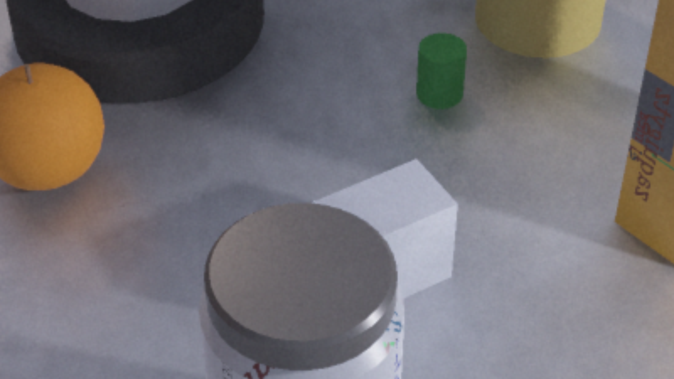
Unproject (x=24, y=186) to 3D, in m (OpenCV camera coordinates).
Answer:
(-0.148, -0.001, 0.634)

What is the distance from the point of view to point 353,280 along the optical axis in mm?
456

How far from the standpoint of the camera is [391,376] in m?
0.474

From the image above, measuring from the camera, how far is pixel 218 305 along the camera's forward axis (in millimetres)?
449

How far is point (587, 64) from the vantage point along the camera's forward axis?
722 mm

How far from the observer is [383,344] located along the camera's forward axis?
0.460 m

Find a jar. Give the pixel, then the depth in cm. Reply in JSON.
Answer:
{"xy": [304, 369], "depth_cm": 44.6}

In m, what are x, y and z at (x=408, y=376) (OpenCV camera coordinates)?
(0.030, 0.078, 0.581)

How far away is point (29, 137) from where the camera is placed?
0.616 meters

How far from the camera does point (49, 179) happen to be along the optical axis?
63.1 cm

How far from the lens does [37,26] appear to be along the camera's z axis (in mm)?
691

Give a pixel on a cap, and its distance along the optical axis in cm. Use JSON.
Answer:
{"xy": [440, 69], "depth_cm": 67.9}
